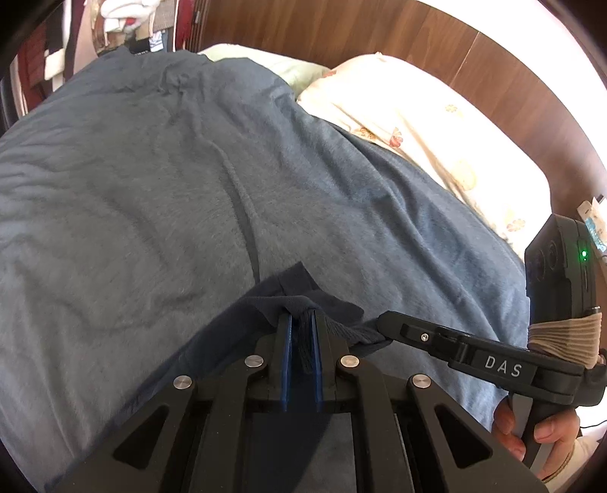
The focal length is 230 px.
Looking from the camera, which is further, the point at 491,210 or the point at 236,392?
the point at 491,210

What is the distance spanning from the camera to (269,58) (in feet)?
1.544

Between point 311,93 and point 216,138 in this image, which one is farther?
point 311,93

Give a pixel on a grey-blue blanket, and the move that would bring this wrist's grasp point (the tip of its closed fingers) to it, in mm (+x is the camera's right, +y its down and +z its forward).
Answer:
[151, 189], offset (-180, -116, 100)

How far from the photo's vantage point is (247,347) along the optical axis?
0.153m

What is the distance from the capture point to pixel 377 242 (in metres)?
0.269

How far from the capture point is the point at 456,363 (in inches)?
3.04

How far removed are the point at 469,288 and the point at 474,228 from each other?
0.300ft

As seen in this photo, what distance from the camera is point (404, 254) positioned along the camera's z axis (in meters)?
0.266

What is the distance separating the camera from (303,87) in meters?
0.399

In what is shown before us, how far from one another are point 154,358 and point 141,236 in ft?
0.416

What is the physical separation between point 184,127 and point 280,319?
353 mm

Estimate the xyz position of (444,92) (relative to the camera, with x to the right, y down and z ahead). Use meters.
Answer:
(0.297, -0.344, 0.329)

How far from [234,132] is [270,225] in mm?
188

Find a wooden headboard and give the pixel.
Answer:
[379,34]

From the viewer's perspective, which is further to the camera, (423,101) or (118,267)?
(423,101)

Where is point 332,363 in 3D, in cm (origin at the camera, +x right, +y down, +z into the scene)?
(1.1, 3.9, 7.9)

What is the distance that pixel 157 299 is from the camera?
179 mm

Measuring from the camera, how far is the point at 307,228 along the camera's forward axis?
10.01 inches
